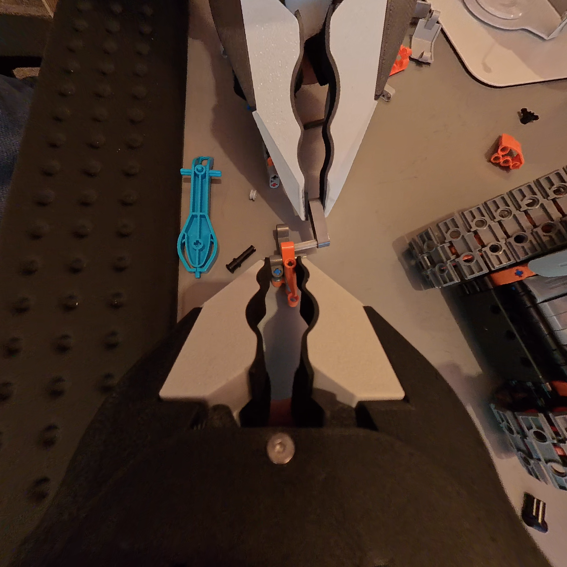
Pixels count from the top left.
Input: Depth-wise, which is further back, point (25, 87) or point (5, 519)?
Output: point (25, 87)
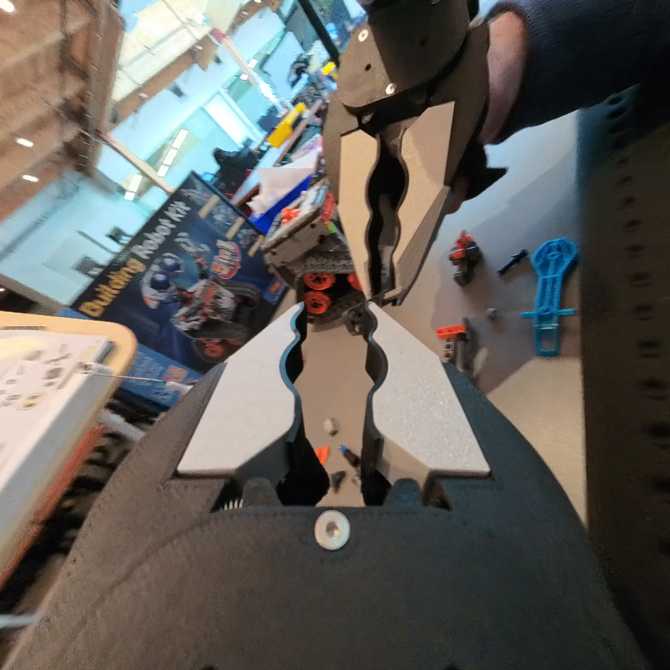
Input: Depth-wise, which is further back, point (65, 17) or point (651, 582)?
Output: point (65, 17)
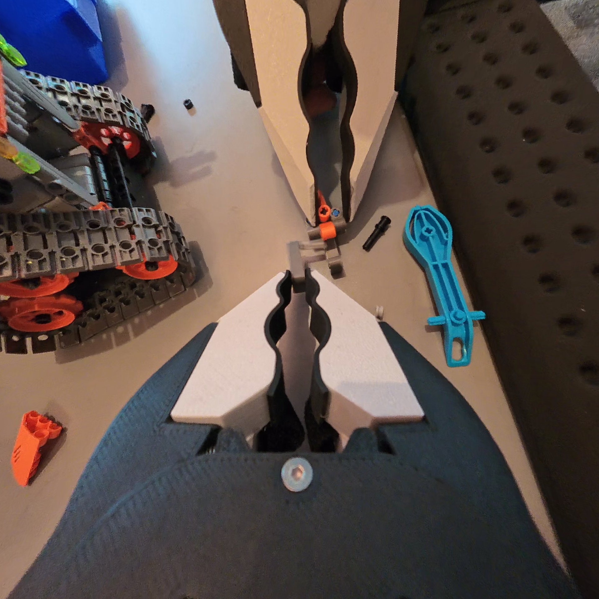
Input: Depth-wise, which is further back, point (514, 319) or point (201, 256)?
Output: point (201, 256)
